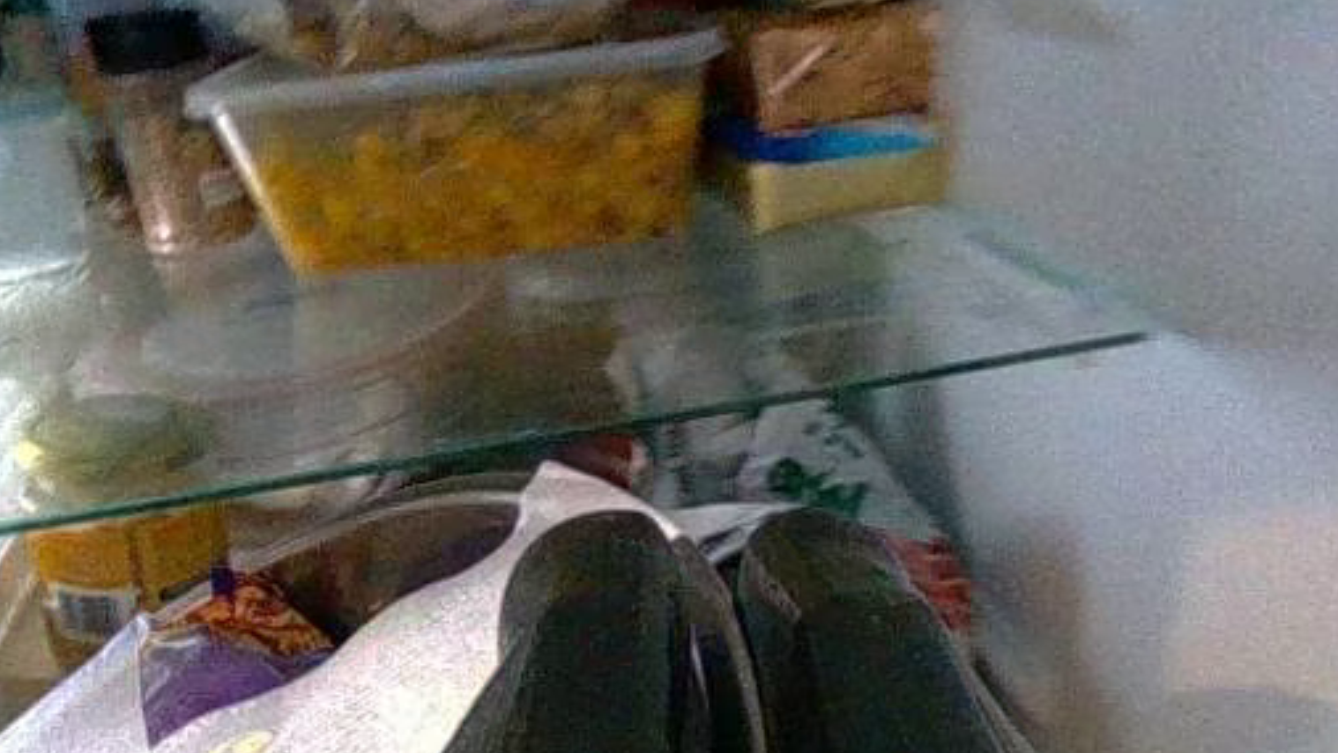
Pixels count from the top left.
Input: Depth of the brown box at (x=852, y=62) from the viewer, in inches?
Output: 13.5 in
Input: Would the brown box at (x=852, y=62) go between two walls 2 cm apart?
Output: no
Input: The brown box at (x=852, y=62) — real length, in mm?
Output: 67 mm
